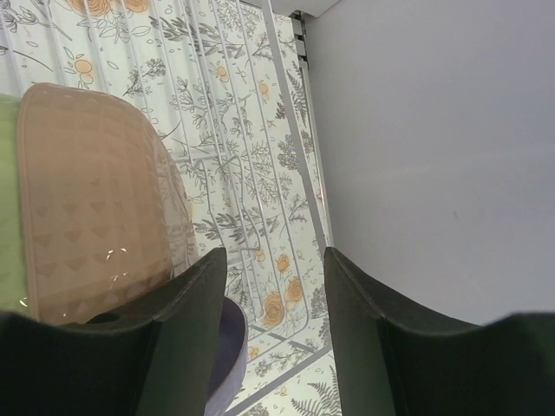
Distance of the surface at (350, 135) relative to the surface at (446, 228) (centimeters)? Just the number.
17.4
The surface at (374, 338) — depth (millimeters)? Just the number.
73
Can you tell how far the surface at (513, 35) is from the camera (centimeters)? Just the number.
32.1
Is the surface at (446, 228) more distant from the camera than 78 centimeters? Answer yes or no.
No
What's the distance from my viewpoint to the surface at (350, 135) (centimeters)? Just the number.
46.8
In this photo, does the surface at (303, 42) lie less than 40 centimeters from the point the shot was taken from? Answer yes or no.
No
